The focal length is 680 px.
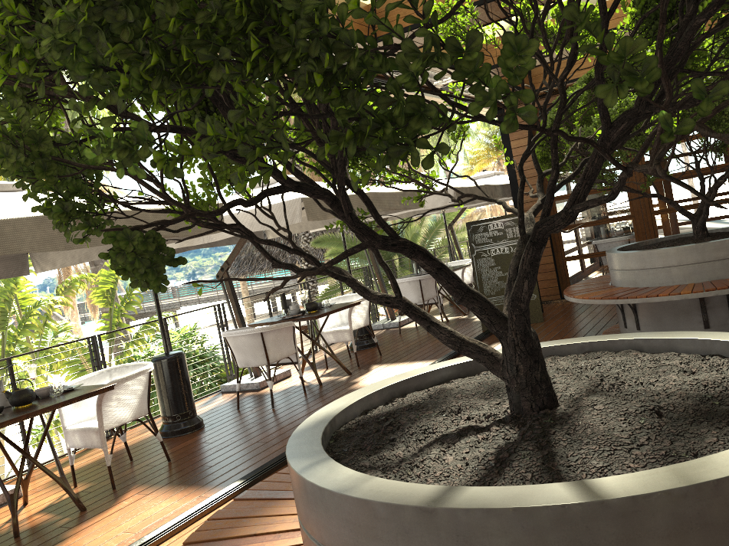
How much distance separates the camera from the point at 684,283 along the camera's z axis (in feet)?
19.2

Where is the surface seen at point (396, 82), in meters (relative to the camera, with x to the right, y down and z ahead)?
(0.04, -0.22, 0.79)

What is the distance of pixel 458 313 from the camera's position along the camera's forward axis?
422 inches

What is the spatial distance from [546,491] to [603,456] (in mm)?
260

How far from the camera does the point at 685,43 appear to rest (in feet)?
4.37

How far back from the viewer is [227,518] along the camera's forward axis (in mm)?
2447

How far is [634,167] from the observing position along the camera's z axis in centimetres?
125

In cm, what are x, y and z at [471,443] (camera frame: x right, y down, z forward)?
(28, 45, 179)

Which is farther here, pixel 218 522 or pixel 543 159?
pixel 543 159

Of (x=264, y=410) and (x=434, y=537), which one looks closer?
(x=434, y=537)

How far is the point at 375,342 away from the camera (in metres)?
8.21

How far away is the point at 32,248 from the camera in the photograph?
3645 mm

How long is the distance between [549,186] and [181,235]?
333 cm

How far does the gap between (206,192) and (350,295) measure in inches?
229

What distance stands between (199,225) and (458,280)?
2.84 ft

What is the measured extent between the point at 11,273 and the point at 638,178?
7713 millimetres

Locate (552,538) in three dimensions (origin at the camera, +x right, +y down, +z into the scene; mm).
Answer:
(355, 503, 1297)

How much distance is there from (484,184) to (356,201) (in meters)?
3.63

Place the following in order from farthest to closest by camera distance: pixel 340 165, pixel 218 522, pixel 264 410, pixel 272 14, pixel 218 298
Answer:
pixel 218 298 > pixel 264 410 > pixel 218 522 > pixel 340 165 > pixel 272 14

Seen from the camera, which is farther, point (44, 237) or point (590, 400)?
point (44, 237)

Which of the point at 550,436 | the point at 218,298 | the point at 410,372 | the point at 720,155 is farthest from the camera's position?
the point at 218,298

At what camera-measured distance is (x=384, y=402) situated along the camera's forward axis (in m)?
2.56

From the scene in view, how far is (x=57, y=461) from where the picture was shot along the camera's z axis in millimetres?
4669
